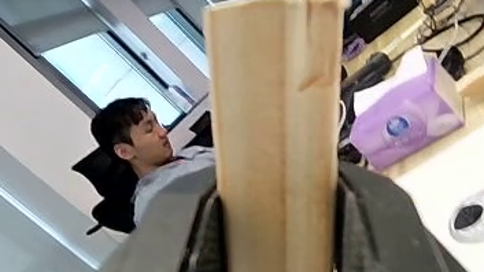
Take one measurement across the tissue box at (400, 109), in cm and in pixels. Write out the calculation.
Actual size ~ 9.7 cm
Endpoints: (381, 84), (429, 145)
Apparent size = sqrt((429 - 381)**2 + (145 - 84)**2) = 78 px
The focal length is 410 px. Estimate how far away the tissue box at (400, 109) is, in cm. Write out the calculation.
Distance = focal length * actual size / apparent size = 410 * 9.7 / 78 = 51.0 cm
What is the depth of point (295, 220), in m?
0.083
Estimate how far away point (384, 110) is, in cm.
49.9
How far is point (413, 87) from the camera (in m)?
0.480
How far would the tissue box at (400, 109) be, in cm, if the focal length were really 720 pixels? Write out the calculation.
Distance = focal length * actual size / apparent size = 720 * 9.7 / 78 = 89.5 cm
